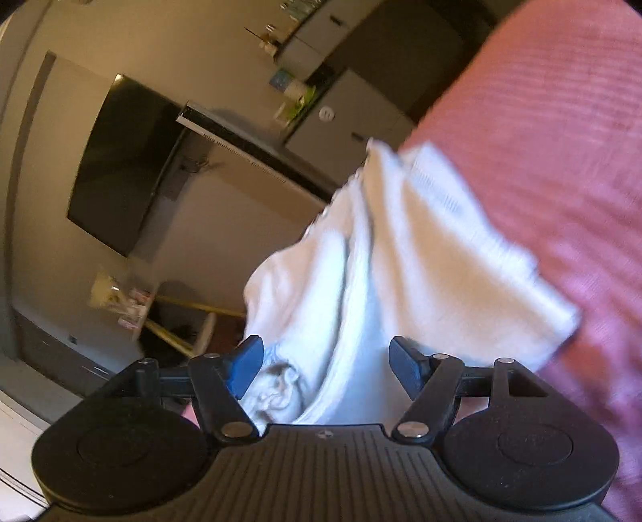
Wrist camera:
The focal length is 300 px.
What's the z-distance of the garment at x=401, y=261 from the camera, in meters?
0.159 meters

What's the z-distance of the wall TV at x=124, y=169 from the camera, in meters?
1.286 meters

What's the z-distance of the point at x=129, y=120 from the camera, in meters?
1.152 meters

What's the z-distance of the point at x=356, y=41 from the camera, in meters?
1.117 meters

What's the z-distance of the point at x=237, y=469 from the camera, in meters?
0.046 meters

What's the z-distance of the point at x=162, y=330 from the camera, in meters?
1.651 meters

